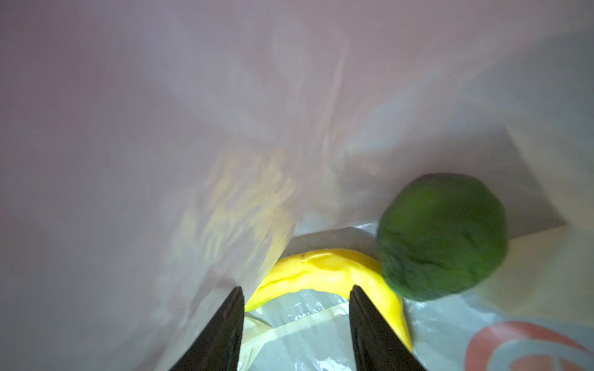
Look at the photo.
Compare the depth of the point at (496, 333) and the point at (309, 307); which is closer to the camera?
the point at (496, 333)

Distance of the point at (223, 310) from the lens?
roughly 78mm

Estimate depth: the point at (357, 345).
roughly 81mm

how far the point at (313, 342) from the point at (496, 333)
roughly 133mm

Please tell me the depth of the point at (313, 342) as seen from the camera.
roughly 188mm

